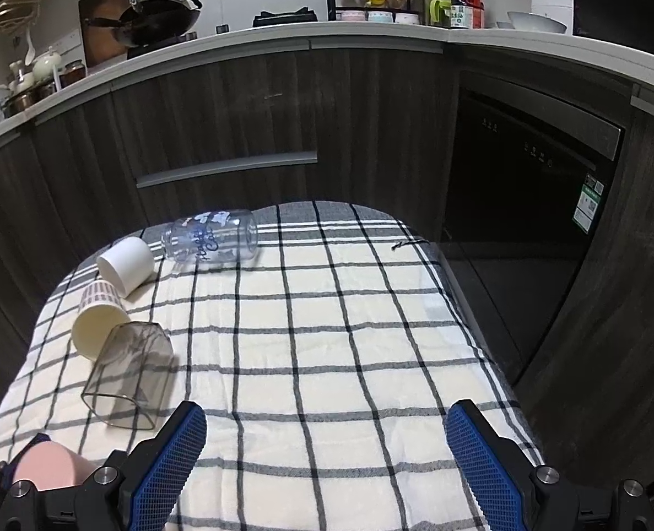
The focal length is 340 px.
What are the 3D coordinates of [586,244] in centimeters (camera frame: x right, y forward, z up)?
(40.2, 41.5, 4.8)

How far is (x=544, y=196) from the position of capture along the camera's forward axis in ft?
1.721

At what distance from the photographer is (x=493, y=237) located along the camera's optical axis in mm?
758

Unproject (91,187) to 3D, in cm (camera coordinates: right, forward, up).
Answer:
(-82.2, 96.5, 30.8)

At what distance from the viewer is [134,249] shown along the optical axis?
0.406 meters

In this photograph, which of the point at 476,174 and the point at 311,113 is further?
the point at 311,113

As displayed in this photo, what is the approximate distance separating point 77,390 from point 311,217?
0.420 meters

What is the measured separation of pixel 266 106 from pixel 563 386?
985mm

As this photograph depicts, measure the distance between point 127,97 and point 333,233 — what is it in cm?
83.2

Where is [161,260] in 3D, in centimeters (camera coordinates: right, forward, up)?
(-25.4, 47.8, 1.4)

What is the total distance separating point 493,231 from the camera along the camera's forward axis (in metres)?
0.758

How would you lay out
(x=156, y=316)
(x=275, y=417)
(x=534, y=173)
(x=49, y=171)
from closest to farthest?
(x=275, y=417)
(x=156, y=316)
(x=534, y=173)
(x=49, y=171)

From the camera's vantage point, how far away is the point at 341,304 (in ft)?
1.253

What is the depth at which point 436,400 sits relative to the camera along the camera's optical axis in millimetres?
273

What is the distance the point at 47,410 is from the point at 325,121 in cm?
93.5

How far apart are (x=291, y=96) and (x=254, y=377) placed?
2.699 feet

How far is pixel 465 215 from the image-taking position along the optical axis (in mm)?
921

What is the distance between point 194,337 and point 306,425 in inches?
6.58

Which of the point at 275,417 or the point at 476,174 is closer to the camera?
the point at 275,417

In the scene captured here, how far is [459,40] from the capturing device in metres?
0.694

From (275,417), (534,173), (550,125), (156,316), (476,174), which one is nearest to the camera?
(275,417)

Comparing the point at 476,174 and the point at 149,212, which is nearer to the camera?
the point at 476,174

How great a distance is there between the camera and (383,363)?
0.312 metres
